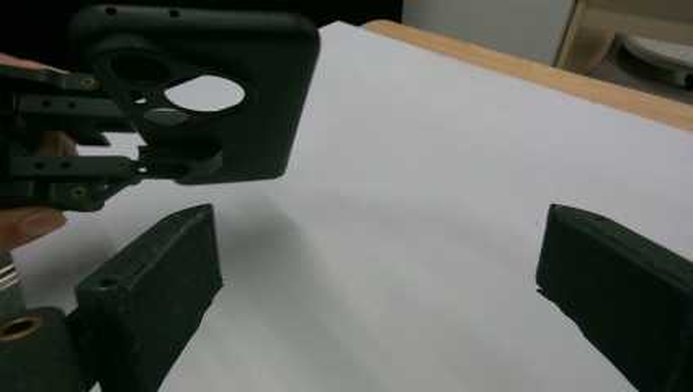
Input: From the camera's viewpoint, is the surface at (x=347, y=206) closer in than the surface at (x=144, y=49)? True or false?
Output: false
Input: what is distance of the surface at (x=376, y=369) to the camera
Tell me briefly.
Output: Around 0.198 metres.
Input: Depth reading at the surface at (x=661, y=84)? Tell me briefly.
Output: Its depth is about 1.486 metres.
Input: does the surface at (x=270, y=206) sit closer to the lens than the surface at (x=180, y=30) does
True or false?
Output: false
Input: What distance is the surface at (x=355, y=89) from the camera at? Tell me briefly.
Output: Its depth is about 0.429 metres.
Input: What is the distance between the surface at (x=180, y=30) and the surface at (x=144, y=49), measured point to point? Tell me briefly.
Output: Around 0.012 metres.
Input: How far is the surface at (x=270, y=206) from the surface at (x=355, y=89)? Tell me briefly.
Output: Looks like 0.205 metres.
